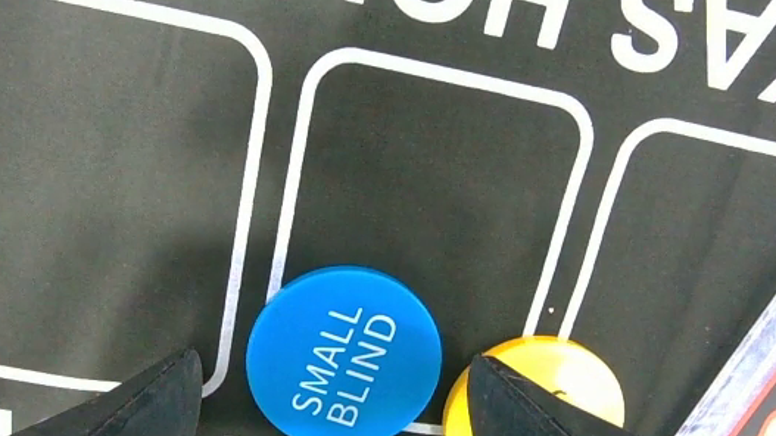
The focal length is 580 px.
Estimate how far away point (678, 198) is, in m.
0.147
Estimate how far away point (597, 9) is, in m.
0.131
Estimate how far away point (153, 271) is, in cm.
14.2
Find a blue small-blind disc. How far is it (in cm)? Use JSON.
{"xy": [343, 345], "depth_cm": 14.6}
